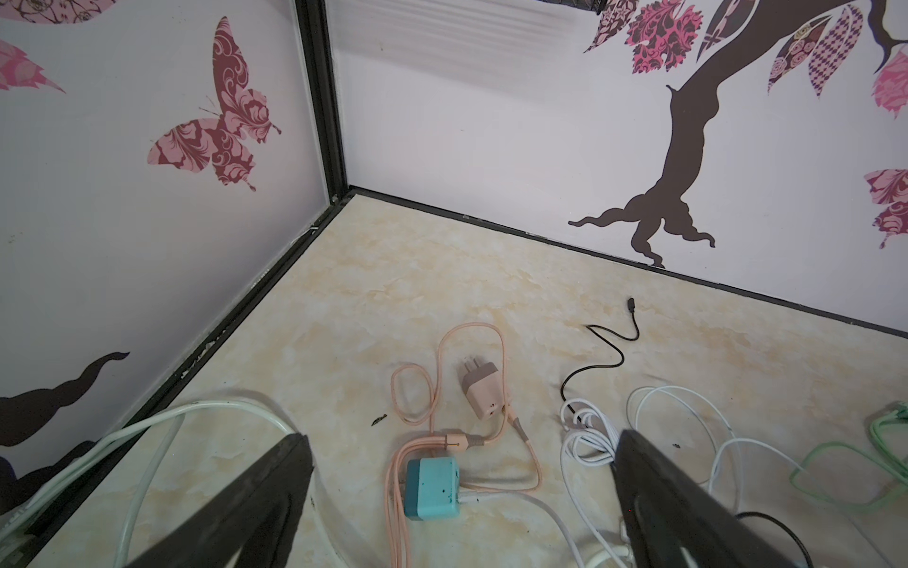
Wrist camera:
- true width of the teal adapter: 0.05 m.
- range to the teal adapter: 0.29 m.
